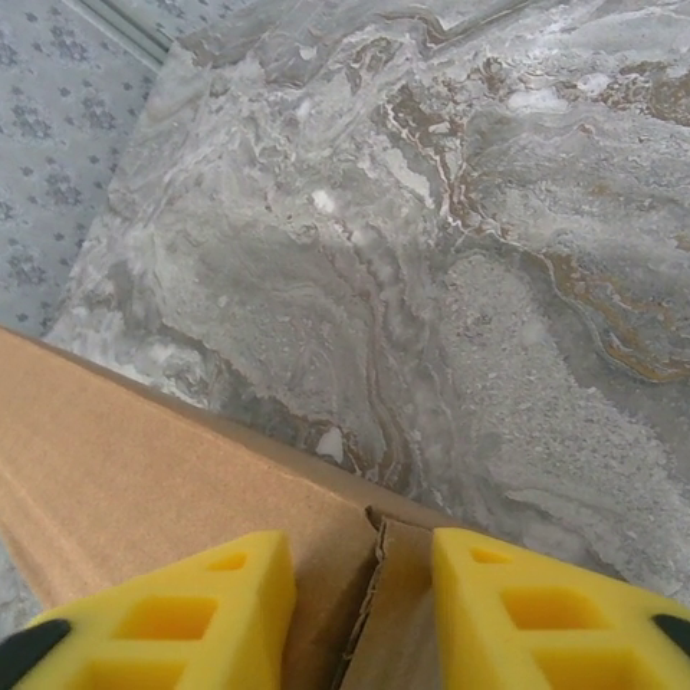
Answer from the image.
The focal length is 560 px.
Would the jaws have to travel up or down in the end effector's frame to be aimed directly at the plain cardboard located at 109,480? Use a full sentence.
For pointing at the plain cardboard located at 109,480, the required vertical shift in gripper coordinates is down.

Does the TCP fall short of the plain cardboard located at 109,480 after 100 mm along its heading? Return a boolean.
False

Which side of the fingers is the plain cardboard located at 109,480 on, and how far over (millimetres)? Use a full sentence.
The arm's lateral step to align the jaws with the plain cardboard located at 109,480 is 65 mm left.

